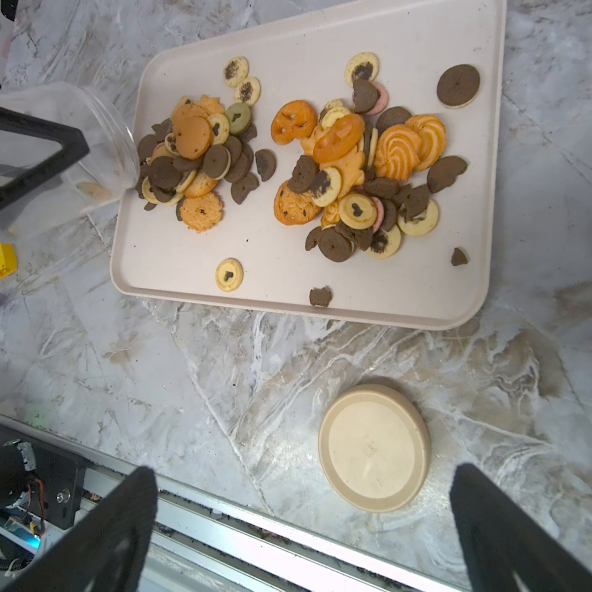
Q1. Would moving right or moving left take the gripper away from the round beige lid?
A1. Left.

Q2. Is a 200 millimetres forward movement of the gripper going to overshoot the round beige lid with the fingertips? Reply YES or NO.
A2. YES.

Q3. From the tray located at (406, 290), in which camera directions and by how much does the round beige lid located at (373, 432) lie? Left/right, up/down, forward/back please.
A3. 30 millimetres to the left / 99 millimetres down / 17 millimetres back.

